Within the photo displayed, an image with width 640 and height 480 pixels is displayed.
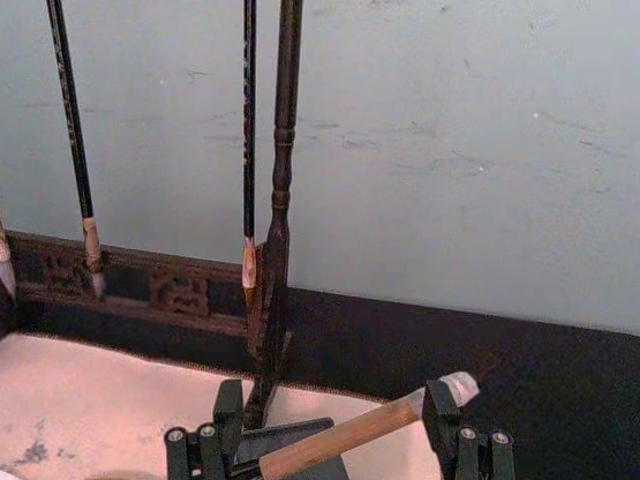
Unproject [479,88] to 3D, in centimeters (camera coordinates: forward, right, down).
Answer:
(39.7, 13.8, -13.1)

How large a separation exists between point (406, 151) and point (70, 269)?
0.307 metres

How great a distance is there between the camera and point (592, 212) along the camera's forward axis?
426 millimetres

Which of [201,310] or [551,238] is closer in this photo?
[201,310]

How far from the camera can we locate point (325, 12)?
1.287 ft

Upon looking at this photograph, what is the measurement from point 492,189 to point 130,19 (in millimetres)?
375

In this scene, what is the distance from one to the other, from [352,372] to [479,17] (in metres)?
0.313

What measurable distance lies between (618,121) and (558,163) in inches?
2.17

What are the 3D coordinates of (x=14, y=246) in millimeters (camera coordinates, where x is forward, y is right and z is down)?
(350, -240, 5)

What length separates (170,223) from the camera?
0.507 m

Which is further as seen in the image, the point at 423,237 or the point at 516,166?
the point at 423,237

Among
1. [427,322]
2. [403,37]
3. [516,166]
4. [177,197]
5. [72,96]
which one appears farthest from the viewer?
[177,197]

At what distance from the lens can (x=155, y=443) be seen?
1.014 feet

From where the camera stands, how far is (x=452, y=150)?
1.388 feet

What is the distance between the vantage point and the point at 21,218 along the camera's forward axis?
54.0cm

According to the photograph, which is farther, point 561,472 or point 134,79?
point 134,79

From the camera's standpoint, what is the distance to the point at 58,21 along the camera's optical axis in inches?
10.44

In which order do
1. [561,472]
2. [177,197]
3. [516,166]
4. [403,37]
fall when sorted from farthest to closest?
[177,197] > [516,166] > [403,37] > [561,472]

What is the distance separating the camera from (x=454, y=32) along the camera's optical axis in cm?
38.2

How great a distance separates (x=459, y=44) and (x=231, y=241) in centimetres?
29.7

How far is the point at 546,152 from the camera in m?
0.411

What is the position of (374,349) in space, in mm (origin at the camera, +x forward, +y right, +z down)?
(417, 50, 101)

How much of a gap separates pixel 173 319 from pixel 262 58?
245mm
